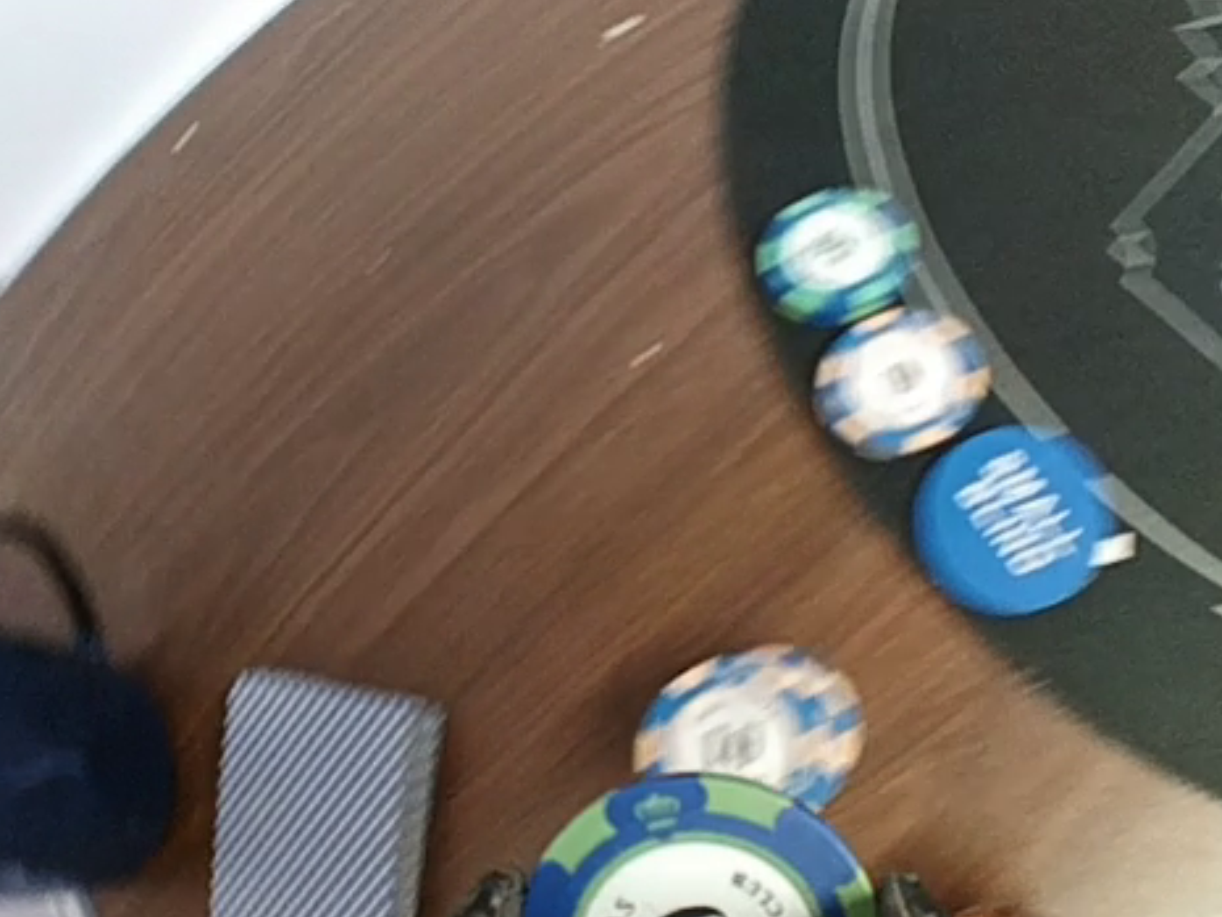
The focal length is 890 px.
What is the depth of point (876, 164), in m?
0.26
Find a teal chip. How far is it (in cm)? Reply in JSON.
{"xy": [839, 253], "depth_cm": 24.7}
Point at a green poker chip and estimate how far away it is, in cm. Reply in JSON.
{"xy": [692, 910], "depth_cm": 8.6}
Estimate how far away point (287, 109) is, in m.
0.34
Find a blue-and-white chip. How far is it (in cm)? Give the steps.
Position in the image: (747, 726)
Edge pixels: (654, 696), (862, 741)
Size in pixels = √((862 − 654)² + (741 − 696)²) = 213 px
True size ≈ 4.8 cm
Depth = focal length × true size / size in pixels = 890 × 4.8 / 213 = 20.1 cm
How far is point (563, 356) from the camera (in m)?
0.26
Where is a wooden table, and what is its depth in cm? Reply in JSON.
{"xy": [432, 329], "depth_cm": 27.8}
